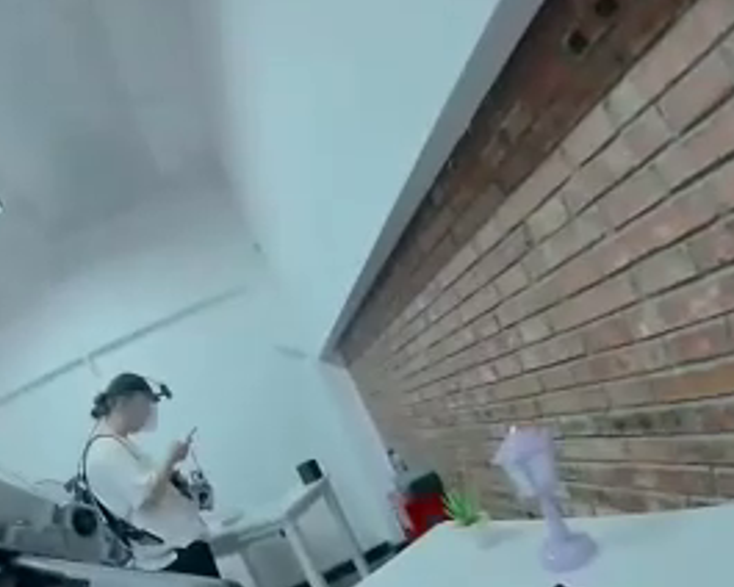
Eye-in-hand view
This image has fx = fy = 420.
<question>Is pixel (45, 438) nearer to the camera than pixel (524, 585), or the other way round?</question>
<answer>pixel (524, 585)</answer>
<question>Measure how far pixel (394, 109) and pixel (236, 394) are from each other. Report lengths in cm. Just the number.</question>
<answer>212</answer>
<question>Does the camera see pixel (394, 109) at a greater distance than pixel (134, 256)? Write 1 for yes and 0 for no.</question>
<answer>0</answer>
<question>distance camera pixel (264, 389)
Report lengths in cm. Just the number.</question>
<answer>252</answer>
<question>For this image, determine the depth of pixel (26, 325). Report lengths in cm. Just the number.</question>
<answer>231</answer>
